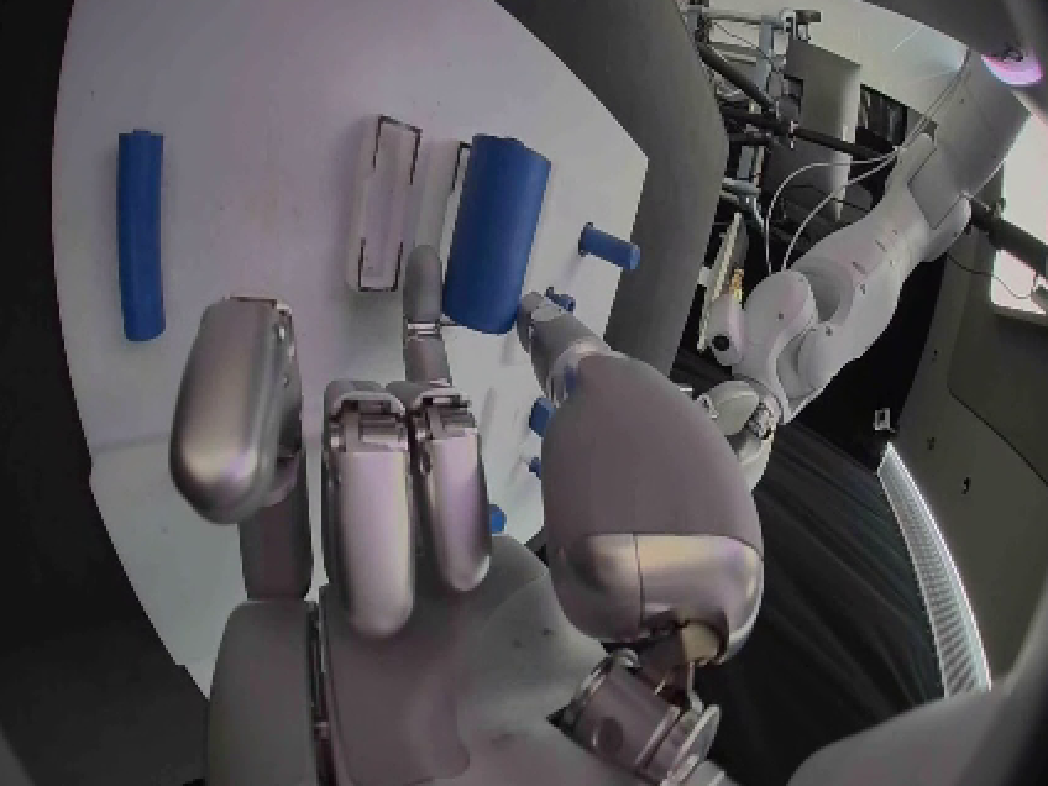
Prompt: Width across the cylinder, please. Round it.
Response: 0.03 m

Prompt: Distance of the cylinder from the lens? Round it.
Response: 0.12 m

